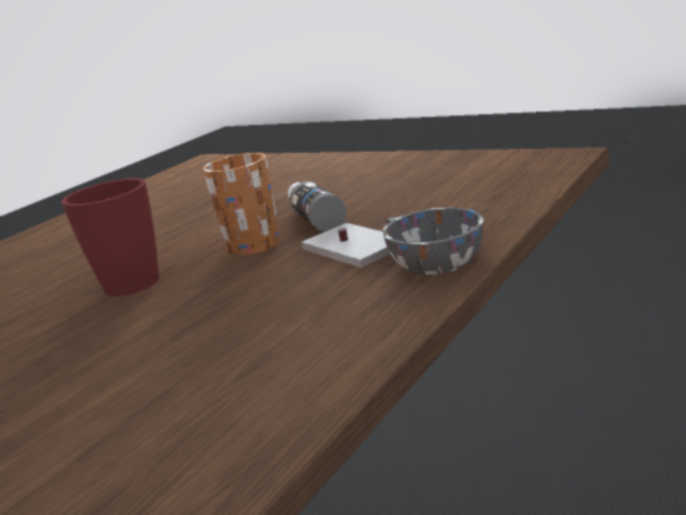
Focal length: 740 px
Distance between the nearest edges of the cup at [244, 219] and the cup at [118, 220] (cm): 7.5
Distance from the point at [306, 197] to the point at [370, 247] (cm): 16.0
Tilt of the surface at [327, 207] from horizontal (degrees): 90
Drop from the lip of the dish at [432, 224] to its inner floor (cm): 3.9
